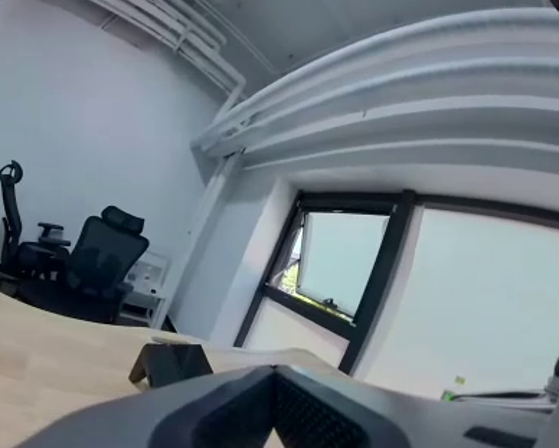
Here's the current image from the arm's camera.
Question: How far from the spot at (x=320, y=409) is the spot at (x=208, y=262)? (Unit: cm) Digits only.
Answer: 197.0

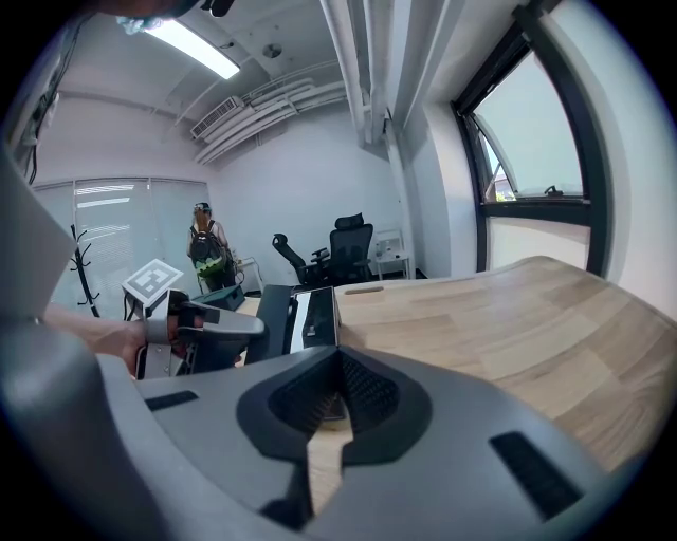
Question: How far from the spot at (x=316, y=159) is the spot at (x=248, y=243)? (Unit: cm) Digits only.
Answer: 176.2

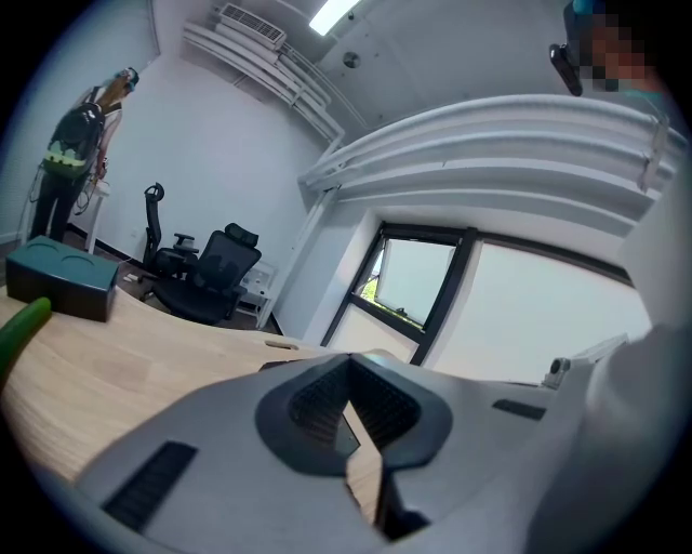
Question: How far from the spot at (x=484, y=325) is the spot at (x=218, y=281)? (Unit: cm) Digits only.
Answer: 199.9

